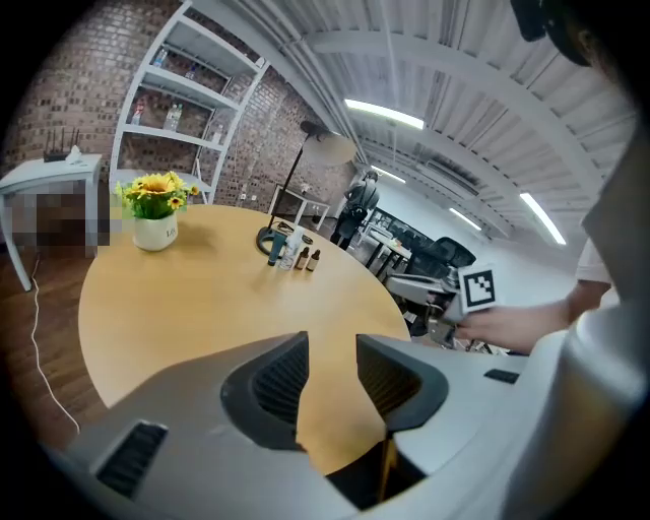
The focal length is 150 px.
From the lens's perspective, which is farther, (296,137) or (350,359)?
(296,137)

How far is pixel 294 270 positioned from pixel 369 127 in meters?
4.351

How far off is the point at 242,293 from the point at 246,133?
2.528 metres

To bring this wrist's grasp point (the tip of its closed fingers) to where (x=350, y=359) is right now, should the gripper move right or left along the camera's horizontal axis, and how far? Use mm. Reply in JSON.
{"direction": "right", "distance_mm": 41}

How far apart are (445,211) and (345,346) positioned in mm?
5781

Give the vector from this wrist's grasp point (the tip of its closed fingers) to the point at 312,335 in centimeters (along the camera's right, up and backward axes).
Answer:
(-4.3, -12.0, -20.1)

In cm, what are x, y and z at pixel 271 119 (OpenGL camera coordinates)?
(-89.7, 216.9, -185.9)

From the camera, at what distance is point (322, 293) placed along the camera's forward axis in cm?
46.5

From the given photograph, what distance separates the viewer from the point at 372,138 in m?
3.625

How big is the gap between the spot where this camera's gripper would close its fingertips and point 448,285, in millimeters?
218

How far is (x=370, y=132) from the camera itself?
3.346 metres

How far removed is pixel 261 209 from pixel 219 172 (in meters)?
1.664

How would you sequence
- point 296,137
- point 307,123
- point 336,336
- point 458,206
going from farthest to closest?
point 458,206 → point 296,137 → point 307,123 → point 336,336

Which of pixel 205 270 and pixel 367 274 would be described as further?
pixel 367 274

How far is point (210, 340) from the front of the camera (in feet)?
0.648

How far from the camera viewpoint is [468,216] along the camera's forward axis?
400.1 cm

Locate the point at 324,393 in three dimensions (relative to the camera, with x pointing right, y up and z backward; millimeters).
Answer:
(-7, -234, -209)

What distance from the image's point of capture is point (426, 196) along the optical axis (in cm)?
440.4

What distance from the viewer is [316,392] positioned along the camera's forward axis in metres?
0.206

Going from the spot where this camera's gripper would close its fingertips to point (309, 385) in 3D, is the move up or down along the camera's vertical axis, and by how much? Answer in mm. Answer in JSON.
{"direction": "down", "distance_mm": 166}

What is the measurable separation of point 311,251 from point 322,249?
9.7 cm

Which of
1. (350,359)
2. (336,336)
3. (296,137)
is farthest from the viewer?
(296,137)

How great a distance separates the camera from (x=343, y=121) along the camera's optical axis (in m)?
2.715

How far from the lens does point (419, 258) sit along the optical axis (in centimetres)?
97.3

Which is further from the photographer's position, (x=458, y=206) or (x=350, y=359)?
(x=458, y=206)

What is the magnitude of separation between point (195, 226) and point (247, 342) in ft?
1.438

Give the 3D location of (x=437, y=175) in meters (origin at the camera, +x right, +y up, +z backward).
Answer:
(2.622, 1.957, -2.985)
